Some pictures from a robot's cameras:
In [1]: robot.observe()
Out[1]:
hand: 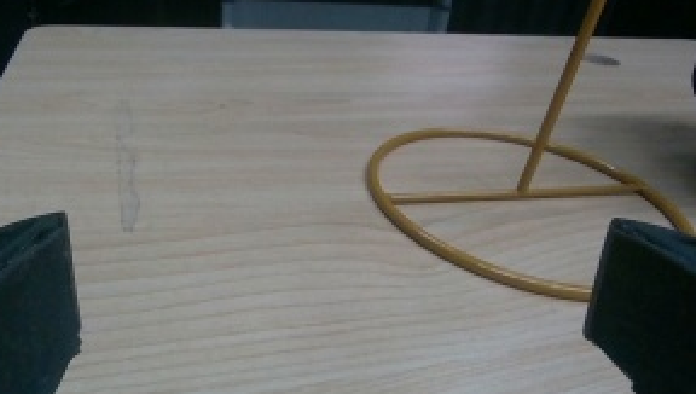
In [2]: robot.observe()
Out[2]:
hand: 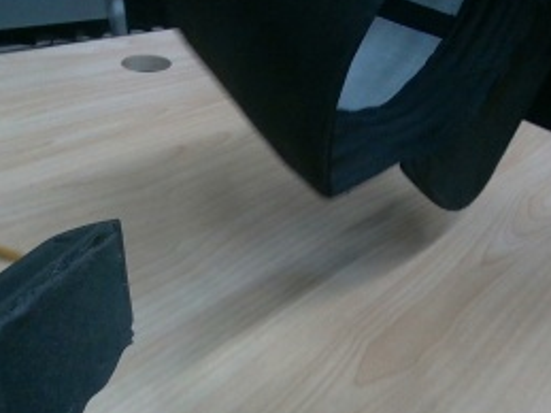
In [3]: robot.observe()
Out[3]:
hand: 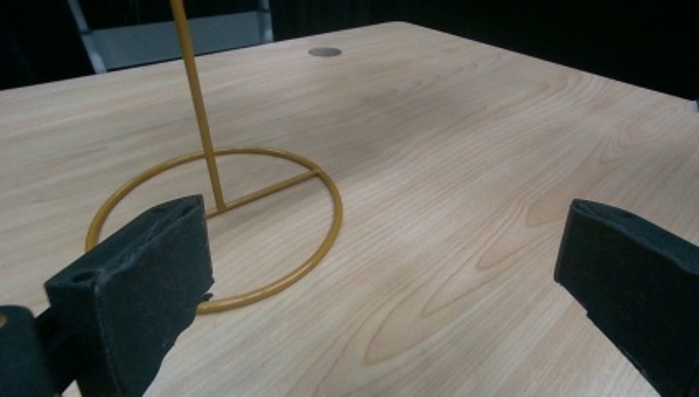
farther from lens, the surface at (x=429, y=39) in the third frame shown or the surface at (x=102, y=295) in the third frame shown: surface at (x=429, y=39) in the third frame shown
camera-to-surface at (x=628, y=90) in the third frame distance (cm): 45.4
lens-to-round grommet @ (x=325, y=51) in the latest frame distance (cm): 53.6
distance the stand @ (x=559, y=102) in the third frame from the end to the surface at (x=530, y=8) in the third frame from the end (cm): 228.4
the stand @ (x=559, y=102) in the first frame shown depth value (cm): 25.6
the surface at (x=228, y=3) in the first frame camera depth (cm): 167.3
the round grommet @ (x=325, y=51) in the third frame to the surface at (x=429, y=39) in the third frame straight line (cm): 19.9
